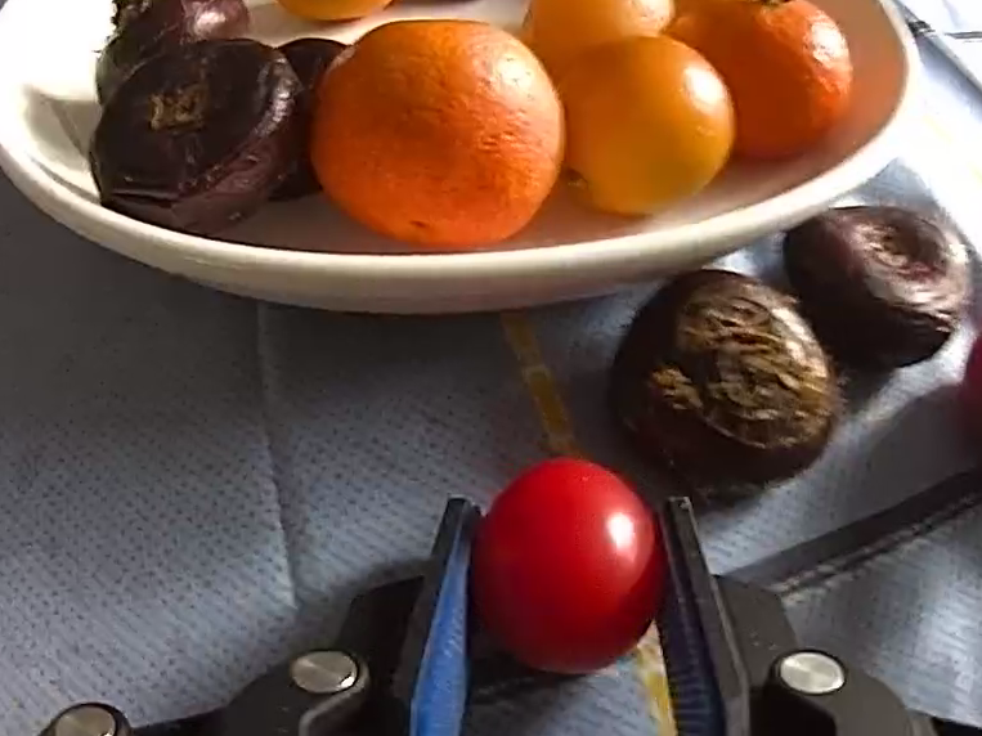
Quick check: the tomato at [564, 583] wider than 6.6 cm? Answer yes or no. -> no
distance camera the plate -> ~11.5 cm
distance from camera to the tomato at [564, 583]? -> ~10.5 cm
